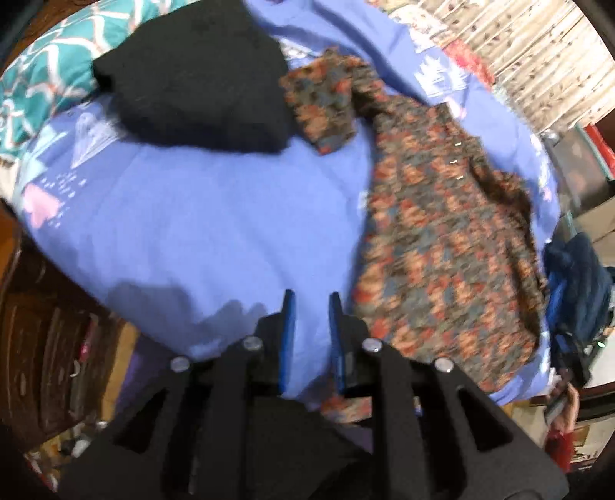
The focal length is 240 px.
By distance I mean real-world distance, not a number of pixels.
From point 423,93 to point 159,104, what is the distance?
558 millimetres

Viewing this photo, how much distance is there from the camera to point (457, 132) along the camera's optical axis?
0.460 meters

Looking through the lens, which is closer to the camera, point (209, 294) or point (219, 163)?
point (209, 294)

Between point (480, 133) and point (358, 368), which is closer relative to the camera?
point (358, 368)

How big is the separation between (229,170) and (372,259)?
188mm

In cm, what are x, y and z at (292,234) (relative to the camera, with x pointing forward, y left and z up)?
(24.9, 1.9, 1.3)

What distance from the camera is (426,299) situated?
0.271m

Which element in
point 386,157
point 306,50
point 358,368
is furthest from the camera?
point 306,50

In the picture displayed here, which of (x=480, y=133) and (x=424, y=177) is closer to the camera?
(x=424, y=177)

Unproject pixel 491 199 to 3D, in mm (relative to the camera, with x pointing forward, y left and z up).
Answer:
(452, -443, 114)

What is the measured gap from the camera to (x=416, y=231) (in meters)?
0.295

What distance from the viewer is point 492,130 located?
49.6 centimetres

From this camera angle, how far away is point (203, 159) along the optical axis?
0.246 metres

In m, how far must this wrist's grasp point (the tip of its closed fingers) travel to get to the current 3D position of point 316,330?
0.092

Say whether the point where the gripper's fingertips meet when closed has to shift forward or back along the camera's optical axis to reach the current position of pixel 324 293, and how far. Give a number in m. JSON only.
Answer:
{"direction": "forward", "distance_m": 0.099}

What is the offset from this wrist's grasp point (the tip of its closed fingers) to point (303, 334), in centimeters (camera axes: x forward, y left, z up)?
(7.5, 0.5, -4.4)

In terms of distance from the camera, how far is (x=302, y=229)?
0.254 m

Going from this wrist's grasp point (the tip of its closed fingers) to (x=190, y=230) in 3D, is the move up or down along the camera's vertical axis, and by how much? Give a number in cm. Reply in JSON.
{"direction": "up", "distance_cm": 5.0}

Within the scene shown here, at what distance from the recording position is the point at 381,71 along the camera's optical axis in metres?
0.432

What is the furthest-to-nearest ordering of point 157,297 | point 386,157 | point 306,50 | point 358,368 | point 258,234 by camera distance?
point 306,50, point 386,157, point 258,234, point 157,297, point 358,368

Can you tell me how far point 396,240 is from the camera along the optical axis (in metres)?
0.276

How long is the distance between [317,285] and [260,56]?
311mm

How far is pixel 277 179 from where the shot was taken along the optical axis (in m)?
0.268

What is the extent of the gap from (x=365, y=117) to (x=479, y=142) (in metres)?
0.387

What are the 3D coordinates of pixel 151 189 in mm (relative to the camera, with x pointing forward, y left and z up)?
(212, 172, 61)

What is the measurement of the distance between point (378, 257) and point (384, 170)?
133mm

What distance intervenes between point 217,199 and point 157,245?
80 mm
